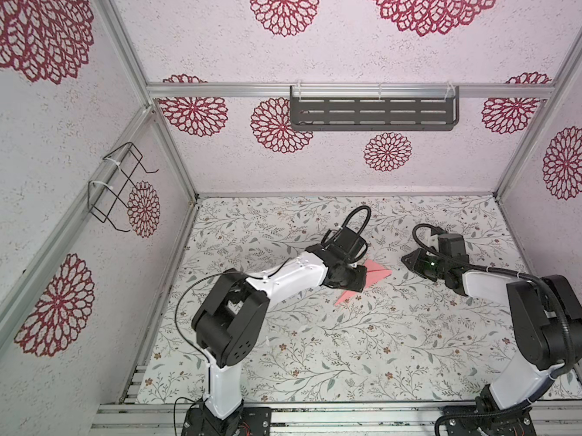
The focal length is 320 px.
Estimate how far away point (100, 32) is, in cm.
78.5
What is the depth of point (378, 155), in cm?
116.4
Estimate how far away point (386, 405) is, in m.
0.79
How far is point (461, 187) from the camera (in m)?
1.28
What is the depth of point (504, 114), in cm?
103.5
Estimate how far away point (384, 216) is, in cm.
118.0
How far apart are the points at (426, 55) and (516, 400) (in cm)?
84.9
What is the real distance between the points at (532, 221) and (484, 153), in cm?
28.4
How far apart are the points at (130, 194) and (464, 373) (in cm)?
102.3
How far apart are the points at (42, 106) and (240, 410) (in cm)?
72.1
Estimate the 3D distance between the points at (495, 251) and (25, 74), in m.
1.25
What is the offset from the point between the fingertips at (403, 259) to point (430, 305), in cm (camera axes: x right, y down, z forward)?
7.1, 13.1, -3.3
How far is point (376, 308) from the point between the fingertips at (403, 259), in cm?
17.0
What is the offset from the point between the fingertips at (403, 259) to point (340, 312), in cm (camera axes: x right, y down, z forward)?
-19.5, 14.9, -4.8
